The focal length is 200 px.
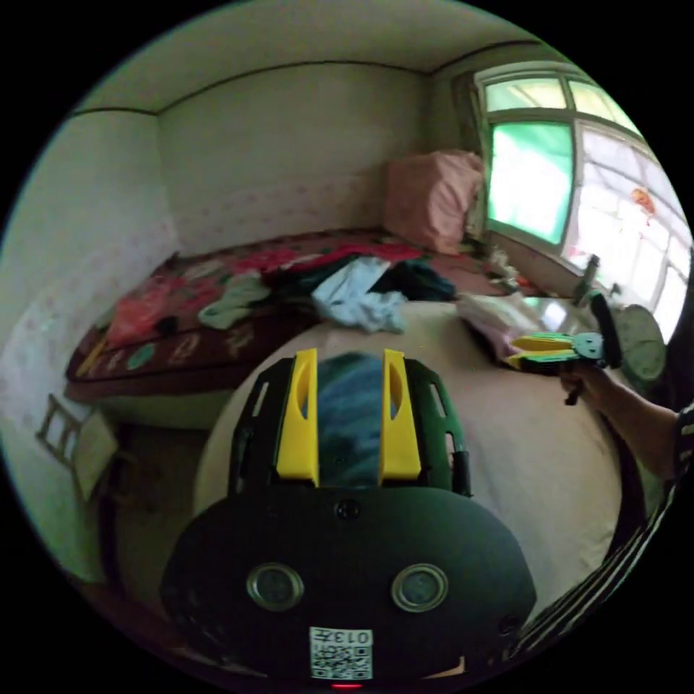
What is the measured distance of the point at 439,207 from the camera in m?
1.229

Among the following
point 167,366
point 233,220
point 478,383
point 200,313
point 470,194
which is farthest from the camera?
point 233,220

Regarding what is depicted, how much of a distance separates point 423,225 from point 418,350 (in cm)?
138.3

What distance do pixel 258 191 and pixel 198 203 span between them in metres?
0.755

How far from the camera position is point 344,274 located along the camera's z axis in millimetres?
617

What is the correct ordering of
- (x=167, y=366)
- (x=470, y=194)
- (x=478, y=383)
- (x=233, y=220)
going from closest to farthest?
1. (x=478, y=383)
2. (x=167, y=366)
3. (x=470, y=194)
4. (x=233, y=220)

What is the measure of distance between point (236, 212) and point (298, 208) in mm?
735

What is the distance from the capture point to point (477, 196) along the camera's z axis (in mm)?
1144

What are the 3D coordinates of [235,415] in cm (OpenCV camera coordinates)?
(-24.0, 13.2, 37.8)

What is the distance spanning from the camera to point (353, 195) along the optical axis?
187.0 centimetres

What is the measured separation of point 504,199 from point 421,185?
2.449 ft

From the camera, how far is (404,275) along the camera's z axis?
0.803 meters

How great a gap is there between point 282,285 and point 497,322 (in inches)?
26.37

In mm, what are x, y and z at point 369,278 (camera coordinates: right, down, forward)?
(71, -250, 659)

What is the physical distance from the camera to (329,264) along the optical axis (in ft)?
2.128

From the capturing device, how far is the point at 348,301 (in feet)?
1.842

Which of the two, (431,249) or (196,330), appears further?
(431,249)

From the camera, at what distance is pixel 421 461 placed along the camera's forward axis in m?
0.064

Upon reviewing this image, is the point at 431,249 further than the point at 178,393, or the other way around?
the point at 431,249

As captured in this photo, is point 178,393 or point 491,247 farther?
point 491,247

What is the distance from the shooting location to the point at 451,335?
53.7 cm

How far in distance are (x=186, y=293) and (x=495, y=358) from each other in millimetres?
1697

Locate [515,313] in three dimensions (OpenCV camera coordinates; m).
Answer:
(0.463, -0.109, 0.443)
